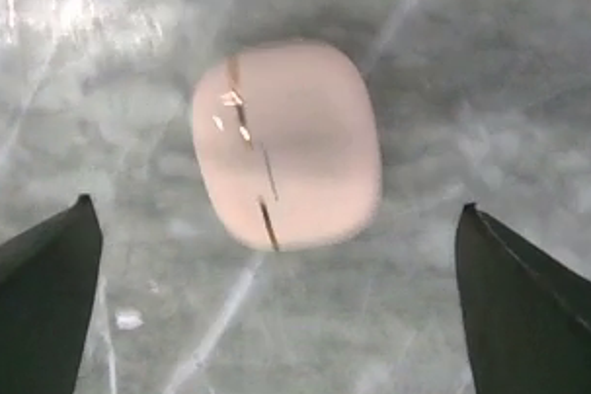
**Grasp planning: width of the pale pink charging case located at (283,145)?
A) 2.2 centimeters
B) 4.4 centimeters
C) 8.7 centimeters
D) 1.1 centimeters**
B) 4.4 centimeters

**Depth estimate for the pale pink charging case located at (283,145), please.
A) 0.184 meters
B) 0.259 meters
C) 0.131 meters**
A) 0.184 meters

